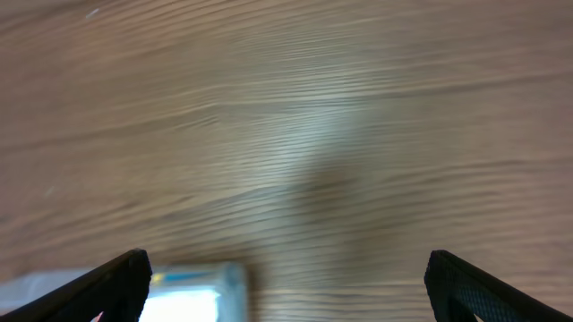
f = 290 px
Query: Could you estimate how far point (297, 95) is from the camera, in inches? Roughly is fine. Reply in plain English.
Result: In this image, the depth of point (297, 95) is roughly 13 in.
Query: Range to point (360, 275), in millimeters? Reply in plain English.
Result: The depth of point (360, 275) is 325 mm.
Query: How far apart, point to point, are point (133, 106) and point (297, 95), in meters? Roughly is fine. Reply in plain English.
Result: As the crow flies, point (133, 106) to point (297, 95) is 0.20 m.
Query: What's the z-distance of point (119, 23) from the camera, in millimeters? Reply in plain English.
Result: In this image, the depth of point (119, 23) is roughly 354 mm.
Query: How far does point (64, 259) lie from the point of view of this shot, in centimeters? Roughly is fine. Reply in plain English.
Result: The z-distance from the camera to point (64, 259) is 37 cm.
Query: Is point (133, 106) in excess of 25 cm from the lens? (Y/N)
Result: Y
